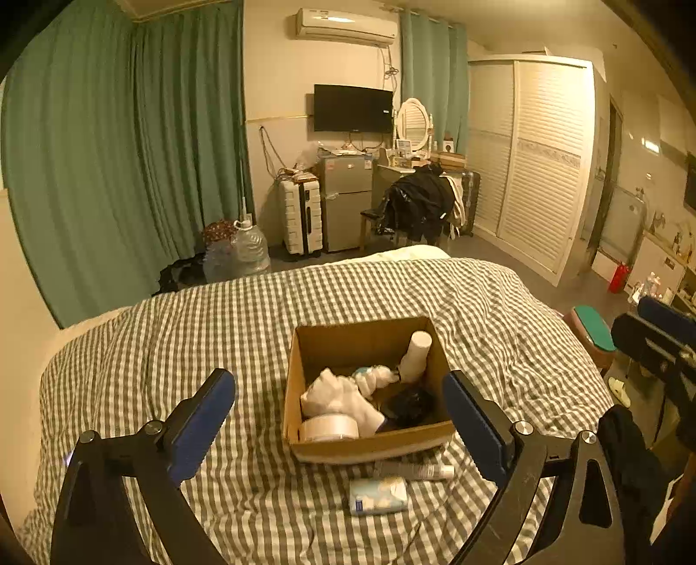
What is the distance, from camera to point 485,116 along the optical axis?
5.956ft

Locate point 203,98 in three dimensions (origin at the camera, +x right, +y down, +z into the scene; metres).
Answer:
(-1.012, -1.490, 1.418)

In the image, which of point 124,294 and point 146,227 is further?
point 146,227

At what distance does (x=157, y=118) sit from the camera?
1.34 meters

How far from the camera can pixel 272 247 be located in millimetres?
2196

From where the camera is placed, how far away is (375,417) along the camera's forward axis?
1.047 feet

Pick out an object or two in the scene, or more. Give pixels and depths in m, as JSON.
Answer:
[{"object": "crumpled white cloth", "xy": [337, 397], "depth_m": 0.341}, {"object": "white bottle", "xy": [415, 353], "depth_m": 0.358}, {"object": "cardboard box", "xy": [374, 445], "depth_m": 0.255}, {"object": "bed", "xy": [174, 339], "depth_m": 0.452}, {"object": "slim tube", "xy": [413, 470], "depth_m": 0.283}, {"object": "small white toy", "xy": [377, 377], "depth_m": 0.373}]

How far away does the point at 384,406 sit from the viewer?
13.85 inches

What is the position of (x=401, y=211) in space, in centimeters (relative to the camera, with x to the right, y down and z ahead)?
(33.7, -44.4, 134.1)

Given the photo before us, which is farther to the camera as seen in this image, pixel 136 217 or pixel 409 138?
pixel 409 138

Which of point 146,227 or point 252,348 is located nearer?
point 252,348

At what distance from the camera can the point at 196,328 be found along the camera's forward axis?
0.48 m

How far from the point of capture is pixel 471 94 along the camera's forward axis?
1831 mm

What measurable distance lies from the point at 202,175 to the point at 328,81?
125.1 cm

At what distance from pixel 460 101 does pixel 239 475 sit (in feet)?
9.80

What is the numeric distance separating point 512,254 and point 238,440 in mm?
2512

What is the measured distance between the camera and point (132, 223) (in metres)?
1.43

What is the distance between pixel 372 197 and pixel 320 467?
6.454 ft
